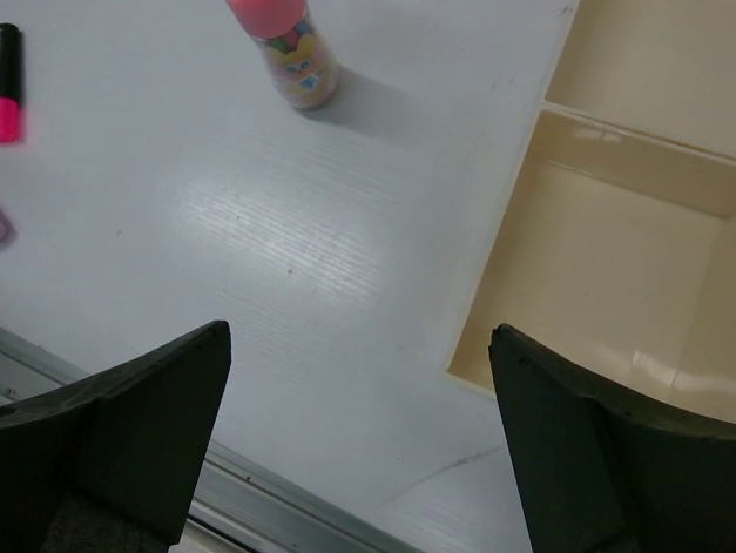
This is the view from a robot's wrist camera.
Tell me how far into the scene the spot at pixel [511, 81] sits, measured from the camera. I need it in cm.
33.7 centimetres.
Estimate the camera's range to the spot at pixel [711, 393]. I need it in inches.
10.1 inches.
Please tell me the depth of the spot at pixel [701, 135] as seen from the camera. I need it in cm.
31.0 centimetres.
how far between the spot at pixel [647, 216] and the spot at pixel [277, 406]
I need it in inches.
11.4 inches.
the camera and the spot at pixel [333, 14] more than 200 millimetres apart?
Yes.
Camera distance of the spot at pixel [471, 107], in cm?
33.9 centimetres.
